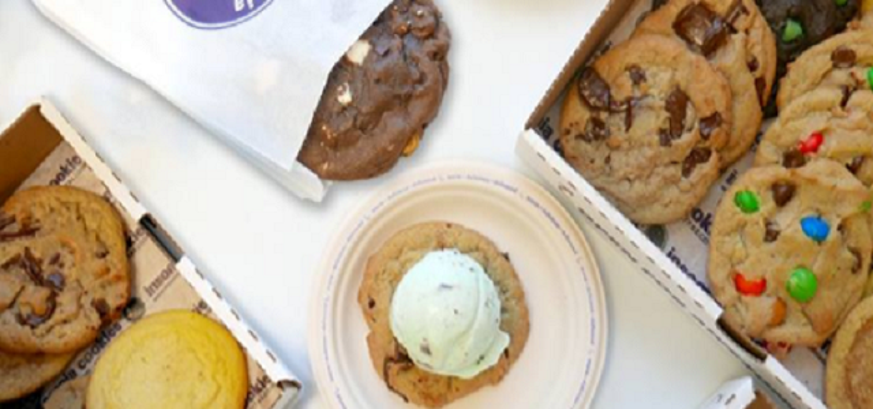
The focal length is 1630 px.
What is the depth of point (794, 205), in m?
0.79
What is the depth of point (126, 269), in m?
0.82
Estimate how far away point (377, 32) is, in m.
0.83
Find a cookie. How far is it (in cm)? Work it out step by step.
Position in the image: (648, 127)
Opposite edges: (644, 36), (652, 222)
Size in the image = √((652 − 644)² + (222 − 36)²) = 186 px
Physical size ≈ 9.2 cm
Depth = focal length × physical size ÷ size in the image = 1630 × 9.2 ÷ 186 = 80.6 cm
